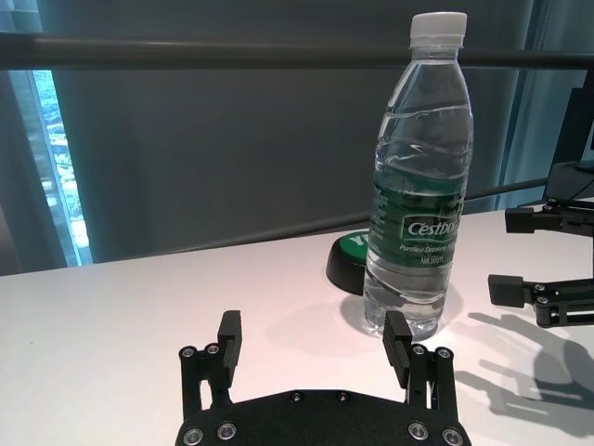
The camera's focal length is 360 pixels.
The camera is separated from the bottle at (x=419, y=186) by 0.233 m.
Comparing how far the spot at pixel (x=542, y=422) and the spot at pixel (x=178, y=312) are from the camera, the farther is the spot at pixel (x=178, y=312).
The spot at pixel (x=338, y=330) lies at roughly 0.296 m from the camera.
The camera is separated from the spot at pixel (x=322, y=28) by 0.819 m.
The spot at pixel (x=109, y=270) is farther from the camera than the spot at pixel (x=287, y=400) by 0.289 m.
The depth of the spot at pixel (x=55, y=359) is 0.268 m.
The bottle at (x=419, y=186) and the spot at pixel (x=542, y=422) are 0.158 m apart.
